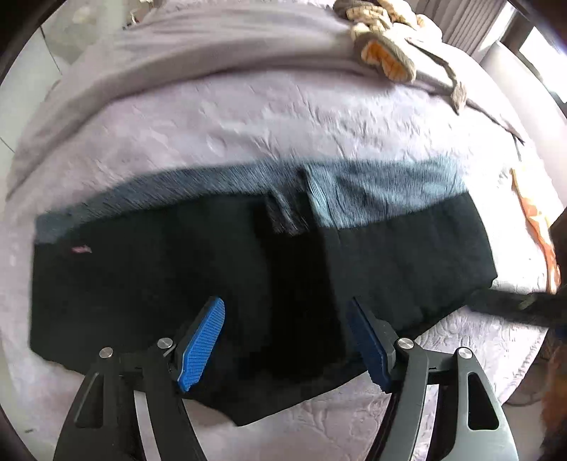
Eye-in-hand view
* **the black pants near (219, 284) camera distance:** 0.16 metres
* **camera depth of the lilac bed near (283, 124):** 0.21 metres
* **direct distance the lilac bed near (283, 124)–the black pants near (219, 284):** 0.18 metres
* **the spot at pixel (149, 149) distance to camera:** 0.19 metres
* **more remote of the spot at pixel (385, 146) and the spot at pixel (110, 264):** The spot at pixel (385, 146)
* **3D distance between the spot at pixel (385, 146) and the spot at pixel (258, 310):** 0.22 metres
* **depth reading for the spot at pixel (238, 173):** 0.19 metres
